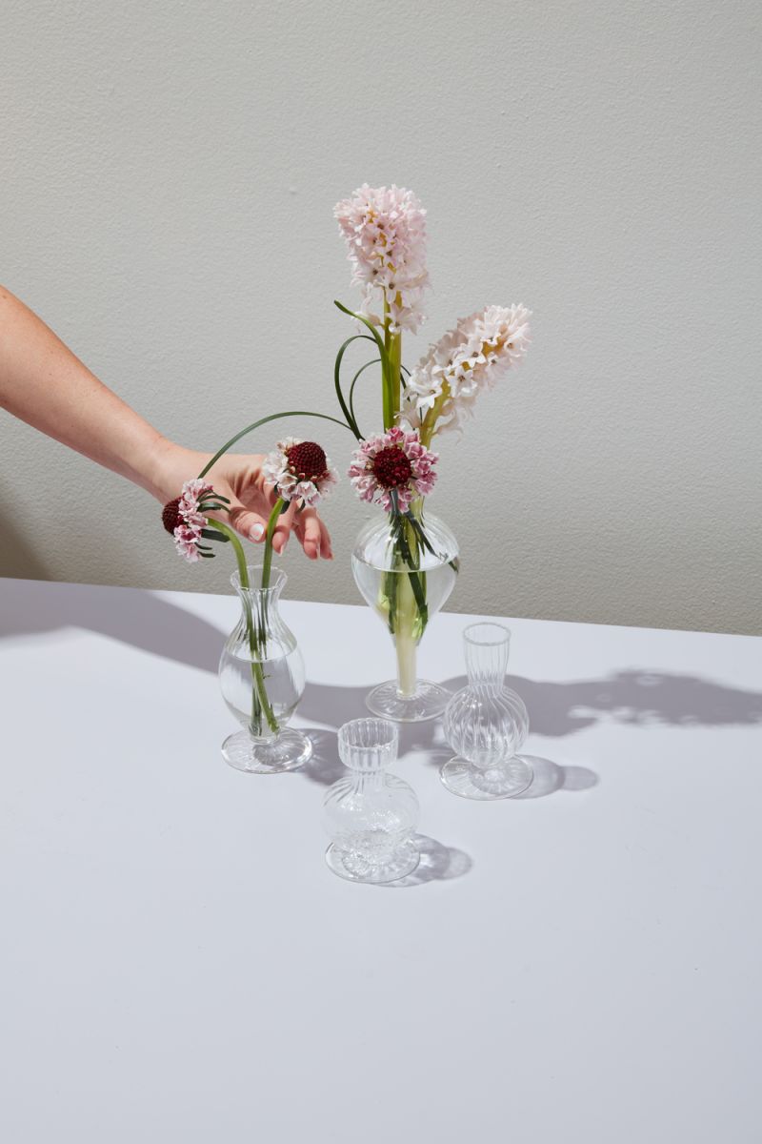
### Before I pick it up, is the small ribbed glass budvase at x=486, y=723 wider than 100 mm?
No

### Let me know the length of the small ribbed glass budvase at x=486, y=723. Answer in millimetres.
106

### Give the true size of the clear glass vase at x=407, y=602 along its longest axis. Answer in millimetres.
135

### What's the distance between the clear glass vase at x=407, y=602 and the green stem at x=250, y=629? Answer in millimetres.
106

